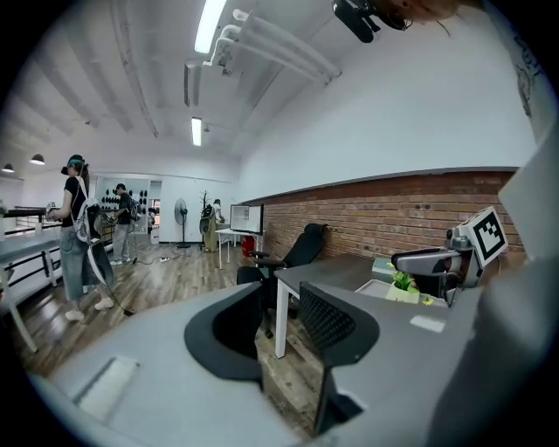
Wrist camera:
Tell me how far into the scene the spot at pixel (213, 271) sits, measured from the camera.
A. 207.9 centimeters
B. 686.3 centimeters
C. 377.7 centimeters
A. 207.9 centimeters
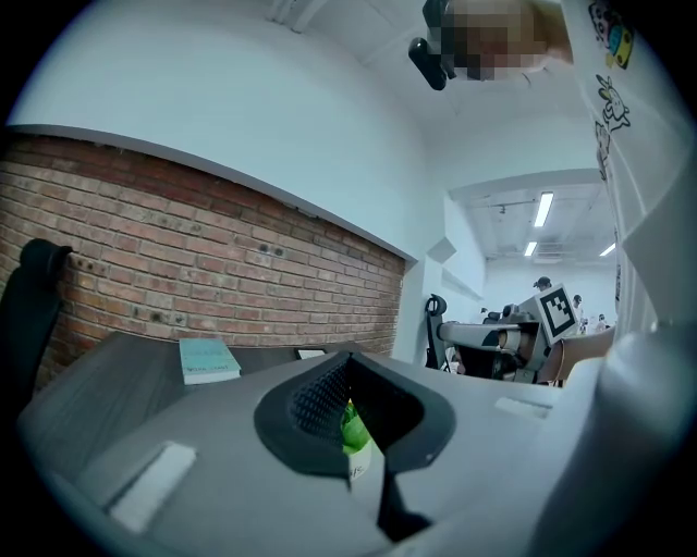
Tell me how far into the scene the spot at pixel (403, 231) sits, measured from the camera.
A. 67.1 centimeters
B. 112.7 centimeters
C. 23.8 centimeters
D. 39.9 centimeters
B. 112.7 centimeters
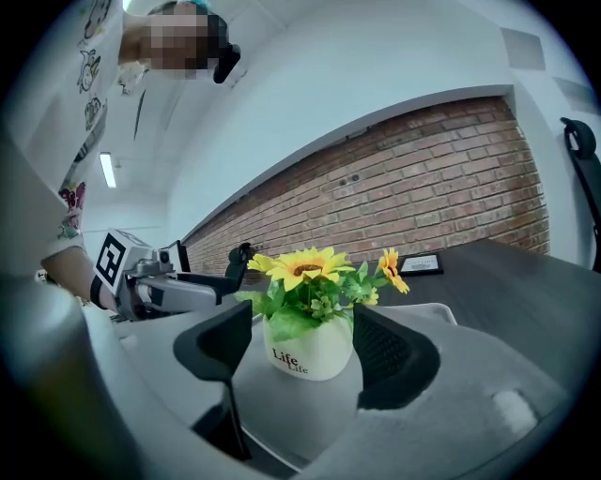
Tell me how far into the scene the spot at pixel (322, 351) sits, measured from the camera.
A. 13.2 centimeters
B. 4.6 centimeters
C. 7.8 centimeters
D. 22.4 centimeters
A. 13.2 centimeters
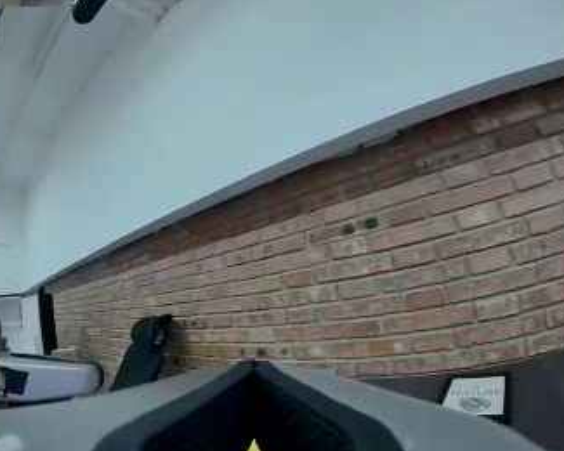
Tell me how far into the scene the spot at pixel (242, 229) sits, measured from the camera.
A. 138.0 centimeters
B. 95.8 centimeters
B. 95.8 centimeters
